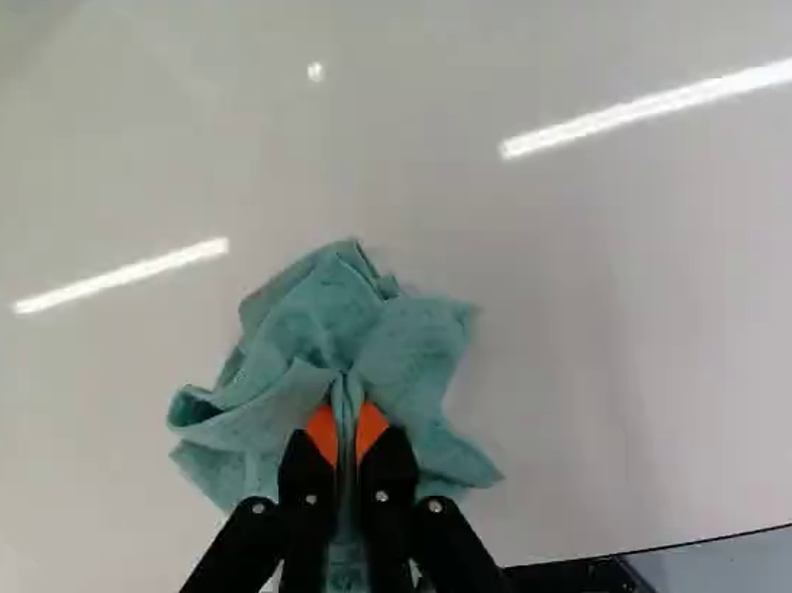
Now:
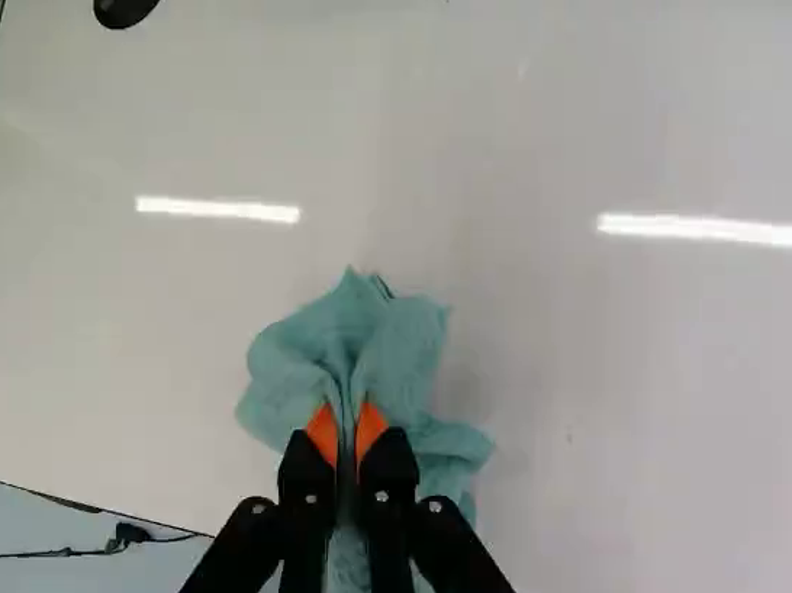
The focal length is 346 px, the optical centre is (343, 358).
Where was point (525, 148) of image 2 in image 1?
[143, 158]
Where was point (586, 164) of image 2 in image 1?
[195, 153]
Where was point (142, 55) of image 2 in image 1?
out of view
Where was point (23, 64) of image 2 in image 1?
out of view
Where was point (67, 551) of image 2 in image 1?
out of view
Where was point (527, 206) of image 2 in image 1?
[161, 212]
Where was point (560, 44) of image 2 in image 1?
[142, 48]
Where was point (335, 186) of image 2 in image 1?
[12, 254]
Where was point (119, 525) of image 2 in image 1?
out of view
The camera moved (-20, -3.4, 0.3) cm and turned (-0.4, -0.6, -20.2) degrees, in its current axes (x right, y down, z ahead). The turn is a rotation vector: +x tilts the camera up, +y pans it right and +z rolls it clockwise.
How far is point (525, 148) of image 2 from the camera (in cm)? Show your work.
In image 1: (143, 158)
Lens distortion: small
Corrected for the turn = (143, 158) rotated by (0.4, 0.6, 20.2) degrees = (228, 100)
Shift in x = 228 − 525 = -297 px
Pixels from centre = 228 − 343 = -115 px
Depth = (focal length × move right − pixels from centre × move ahead) / shift = (346 × (-20) − (-115) × 0.3) / (-297) = (-6920 − (-34.5)) / (-297) = -6885.5 / (-297) = 23.2 cm
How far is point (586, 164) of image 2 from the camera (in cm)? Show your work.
In image 1: (195, 153)
Lens distortion: small
Corrected for the turn = (195, 153) rotated by (0.4, 0.6, 20.2) degrees = (279, 112)
Shift in x = 279 − 586 = -307 px
Pixels from centre = 279 − 343 = -64 px
Depth = (focal length × move right − pixels from centre × move ahead) / shift = (346 × (-20) − (-64) × 0.3) / (-307) = (-6920 − (-19.2)) / (-307) = -6900.8 / (-307) = 22.5 cm
